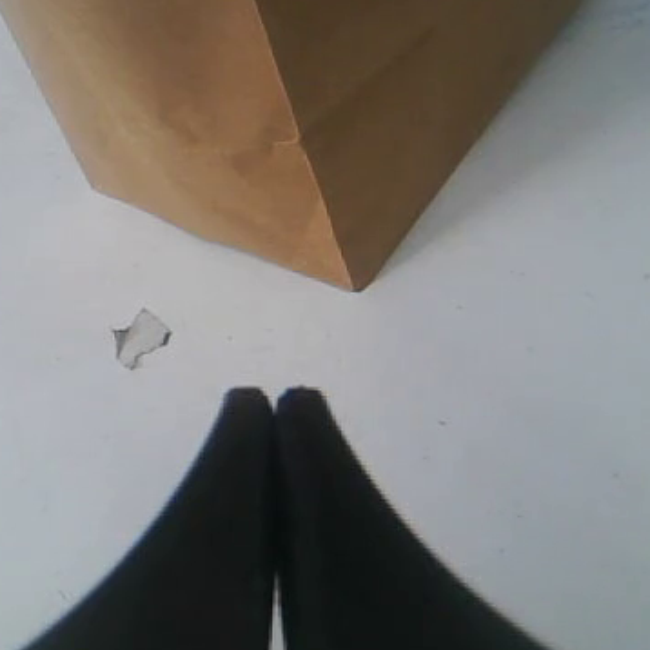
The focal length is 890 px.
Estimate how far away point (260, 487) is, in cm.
9.0
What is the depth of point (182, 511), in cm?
8.5
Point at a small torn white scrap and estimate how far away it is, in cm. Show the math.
Position in the image: (147, 333)
Edges: (117, 355), (161, 320)
Apparent span = √((161 − 117)² + (355 − 320)²) = 56 px
Physical span ≈ 2.0 cm
Depth = focal length × physical span / apparent span = 890 × 2.0 / 56 = 31.8 cm
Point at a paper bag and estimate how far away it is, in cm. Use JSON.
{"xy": [273, 19], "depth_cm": 23.7}
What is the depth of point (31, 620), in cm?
25.1
